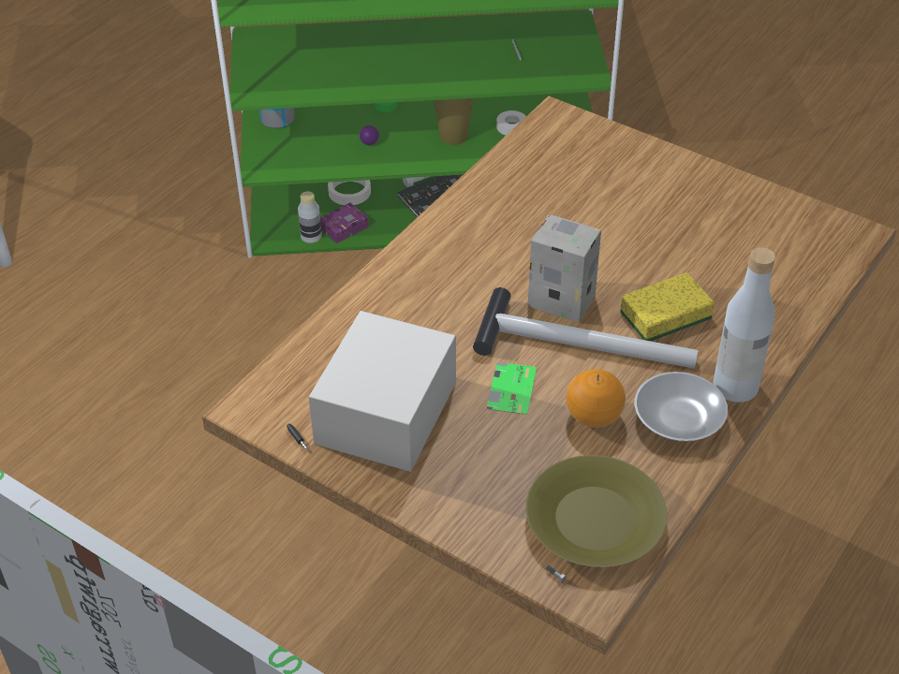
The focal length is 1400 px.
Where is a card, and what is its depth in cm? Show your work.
Position in the image: (511, 388)
Edge pixels: (492, 384), (530, 391)
Size in pixels = √((530 - 492)² + (391 - 384)²) = 39 px
Real size ≈ 5.2 cm
Distance = focal length · real size / size in pixels = 1400 · 5.2 / 39 = 186.7 cm
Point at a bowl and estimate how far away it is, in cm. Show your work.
Position in the image: (681, 406)
Edge pixels: (635, 406), (727, 406)
Size in pixels = 727 - 635 = 92 px
Real size ≈ 11.8 cm
Distance = focal length · real size / size in pixels = 1400 · 11.8 / 92 = 179.6 cm
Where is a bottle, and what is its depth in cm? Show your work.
Position in the image: (746, 331)
Edge pixels: (725, 319), (772, 329)
Size in pixels = √((772 - 725)² + (329 - 319)²) = 48 px
Real size ≈ 5.9 cm
Distance = focal length · real size / size in pixels = 1400 · 5.9 / 48 = 172.1 cm
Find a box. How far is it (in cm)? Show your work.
Position in the image: (383, 390)
Edge pixels: (363, 457), (402, 322)
Size in pixels = √((402 - 363)² + (457 - 322)²) = 141 px
Real size ≈ 18.3 cm
Distance = focal length · real size / size in pixels = 1400 · 18.3 / 141 = 181.7 cm
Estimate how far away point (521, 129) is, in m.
2.254
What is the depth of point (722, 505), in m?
2.569
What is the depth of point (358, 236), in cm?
309.1
